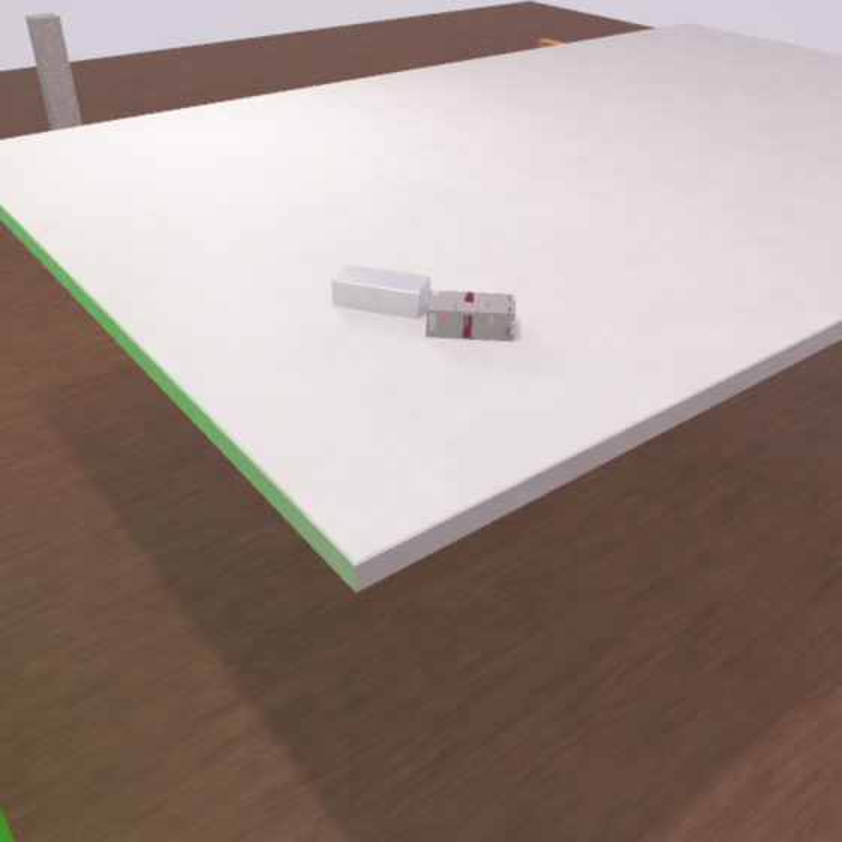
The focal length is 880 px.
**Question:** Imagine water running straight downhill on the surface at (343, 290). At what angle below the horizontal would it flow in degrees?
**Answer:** 89

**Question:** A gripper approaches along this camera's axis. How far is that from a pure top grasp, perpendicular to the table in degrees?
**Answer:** 55

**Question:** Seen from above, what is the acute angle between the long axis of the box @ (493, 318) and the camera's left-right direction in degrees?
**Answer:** 5

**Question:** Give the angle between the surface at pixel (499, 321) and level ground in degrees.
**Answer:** 88

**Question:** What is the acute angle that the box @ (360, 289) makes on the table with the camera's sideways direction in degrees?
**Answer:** 18

